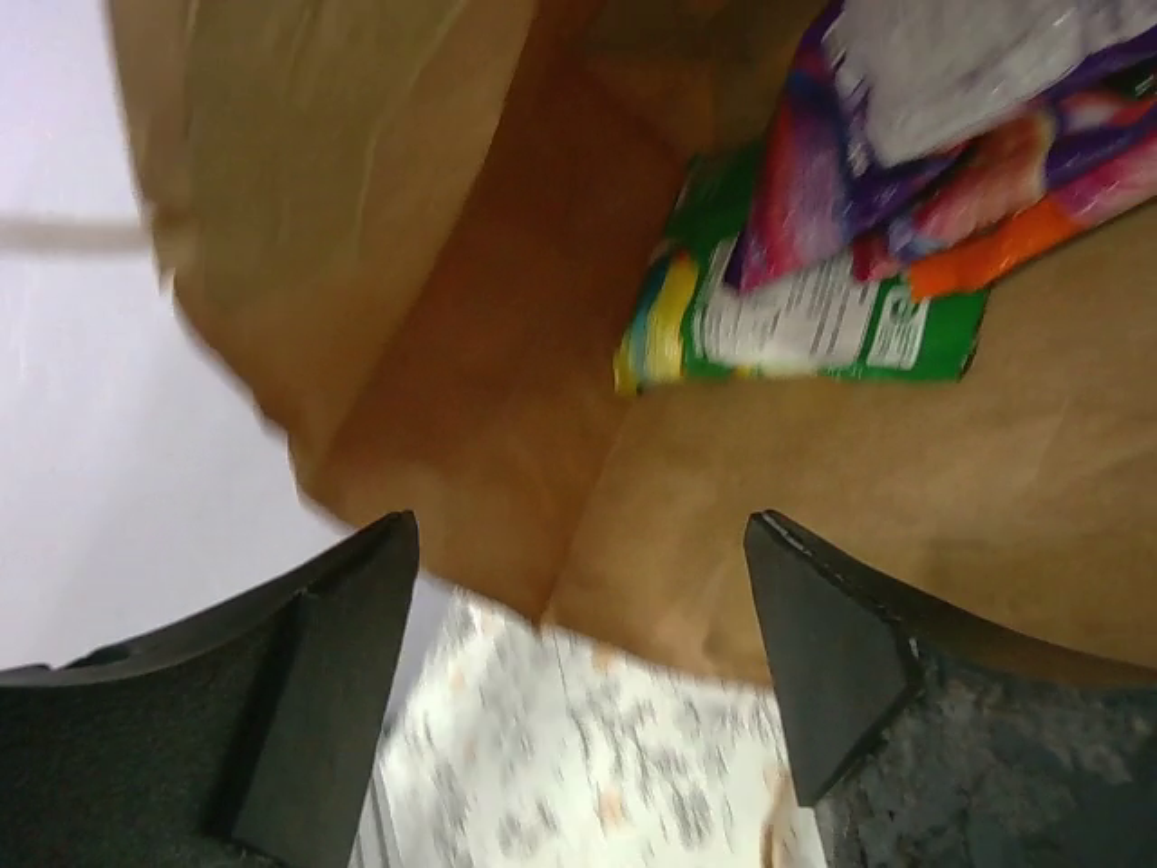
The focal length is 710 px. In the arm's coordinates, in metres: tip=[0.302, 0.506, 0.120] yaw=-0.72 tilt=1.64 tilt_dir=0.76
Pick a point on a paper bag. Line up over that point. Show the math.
Paper bag: at (427, 335)
Spot straight below the gripper: (916, 668)
Gap right in the image ~ -0.069 m
Gap up in the image ~ 0.132 m
Image right, in the arm's axes = (cos(yaw), sin(yaw)) = (cos(-0.72), sin(-0.72)) = (0.752, -0.659)
Image up, in the arm's axes = (-sin(yaw), cos(yaw)) = (0.659, 0.752)
Move = gap right * image right + gap up * image up = -0.069 * (0.752, -0.659) + 0.132 * (0.659, 0.752) = (0.035, 0.145) m
Target = tip + move = (0.302, 0.506) + (0.035, 0.145) = (0.337, 0.651) m
Distance to move = sqrt(0.035**2 + 0.145**2) = 0.149 m
Lined up already (within 0.02 m)? 0.149 >= 0.02, so no
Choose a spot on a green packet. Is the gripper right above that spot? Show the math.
Green packet: at (814, 324)
Spot straight below the gripper: (916, 668)
Gap right in the image ~ 0.023 m (measured in the arm's xy plane; from this camera angle, the point appears left of the landing spot)
Gap up in the image ~ 0.112 m
Image right, in the arm's axes = (cos(yaw), sin(yaw)) = (cos(-0.72), sin(-0.72)) = (0.752, -0.659)
Image up, in the arm's axes = (-sin(yaw), cos(yaw)) = (0.659, 0.752)
Move = gap right * image right + gap up * image up = 0.023 * (0.752, -0.659) + 0.112 * (0.659, 0.752) = (0.091, 0.069) m
Target = tip + move = (0.302, 0.506) + (0.091, 0.069) = (0.393, 0.575) m
Distance to move = sqrt(0.091**2 + 0.069**2) = 0.114 m
Lined up (within 0.02 m)? 0.114 >= 0.02, so no
